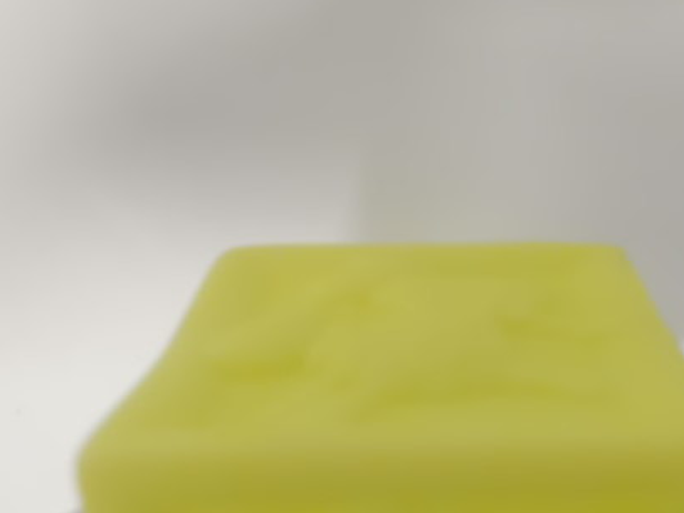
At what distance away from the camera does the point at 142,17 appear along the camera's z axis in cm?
14.7

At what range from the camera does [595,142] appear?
14.5cm

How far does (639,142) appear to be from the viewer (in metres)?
0.14

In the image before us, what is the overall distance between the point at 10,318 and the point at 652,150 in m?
0.12

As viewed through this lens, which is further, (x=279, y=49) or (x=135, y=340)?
(x=135, y=340)

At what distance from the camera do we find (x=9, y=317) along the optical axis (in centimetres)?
16.7

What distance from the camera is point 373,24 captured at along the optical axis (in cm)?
14.3

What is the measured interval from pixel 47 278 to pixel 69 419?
0.095ft

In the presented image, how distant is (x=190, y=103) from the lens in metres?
0.15

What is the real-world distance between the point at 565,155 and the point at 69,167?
0.287 feet

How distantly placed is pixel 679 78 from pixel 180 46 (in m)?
0.09

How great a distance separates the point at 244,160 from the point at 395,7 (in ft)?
0.12

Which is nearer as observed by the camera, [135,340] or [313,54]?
[313,54]

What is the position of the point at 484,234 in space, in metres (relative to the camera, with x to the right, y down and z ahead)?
(0.026, -0.004, 0.152)

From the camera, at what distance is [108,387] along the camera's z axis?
0.17 metres

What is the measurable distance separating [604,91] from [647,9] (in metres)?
0.01

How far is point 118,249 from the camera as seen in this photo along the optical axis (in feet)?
0.53

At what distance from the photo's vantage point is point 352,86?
0.15 metres

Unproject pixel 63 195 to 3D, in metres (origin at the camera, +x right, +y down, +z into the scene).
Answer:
(-0.050, -0.011, 0.158)

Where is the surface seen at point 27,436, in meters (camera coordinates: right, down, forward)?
(-0.061, 0.035, 0.175)
